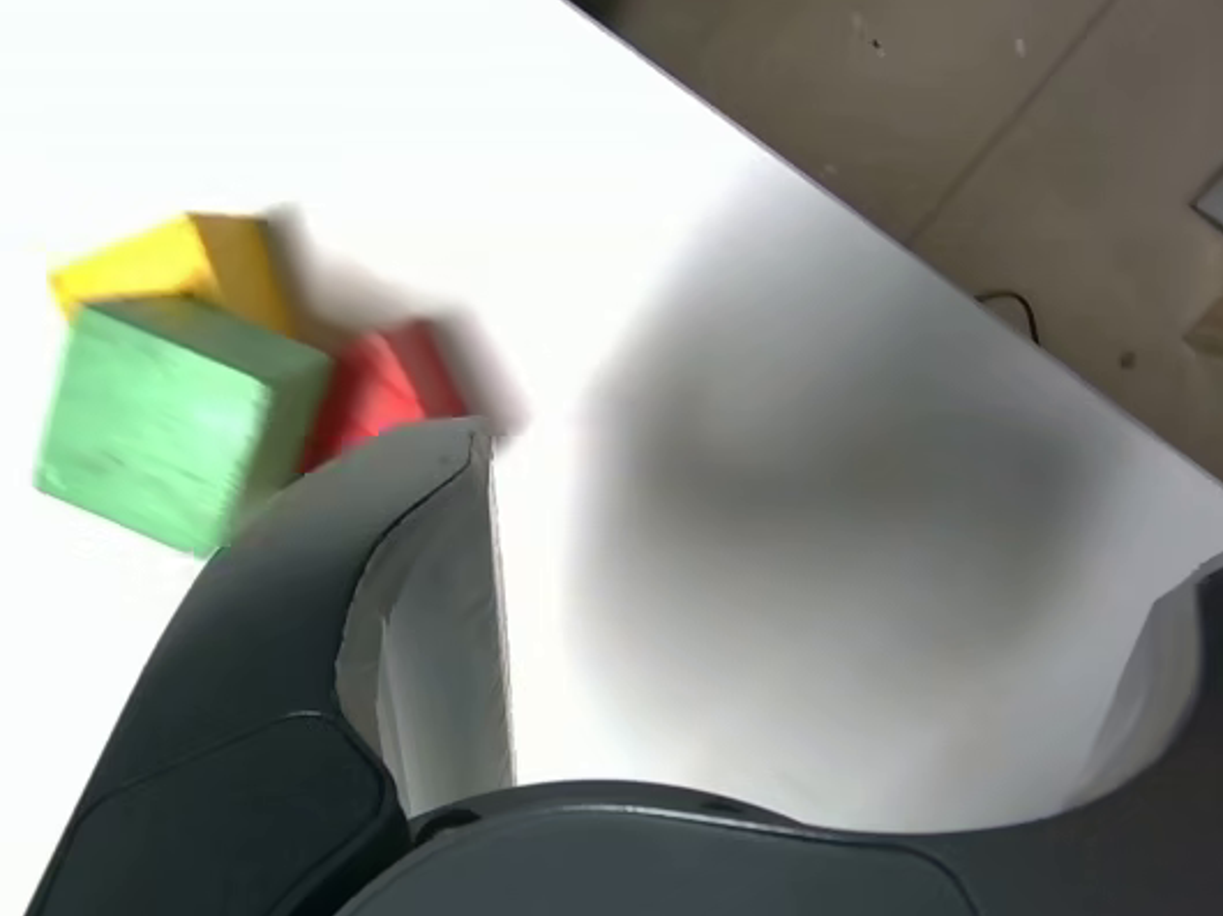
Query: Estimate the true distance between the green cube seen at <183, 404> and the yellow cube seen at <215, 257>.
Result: About 4.1cm.
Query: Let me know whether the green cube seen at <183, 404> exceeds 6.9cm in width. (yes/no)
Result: no
